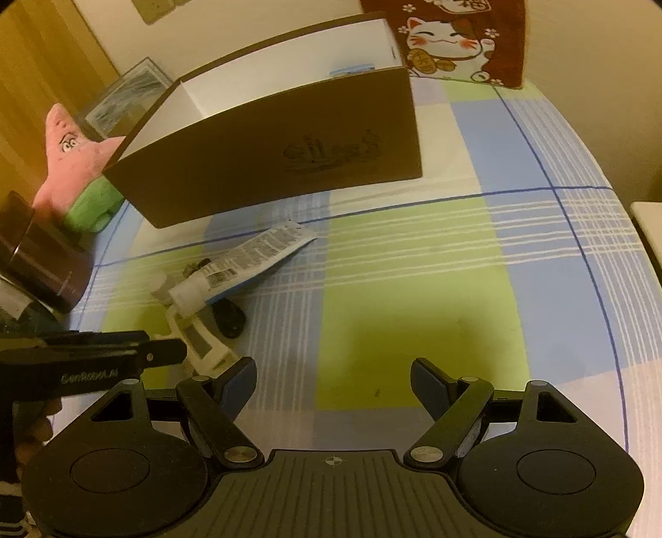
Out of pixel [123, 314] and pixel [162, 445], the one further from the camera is pixel [123, 314].
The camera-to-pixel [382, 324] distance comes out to 225mm.
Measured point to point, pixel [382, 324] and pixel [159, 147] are 262mm apart.
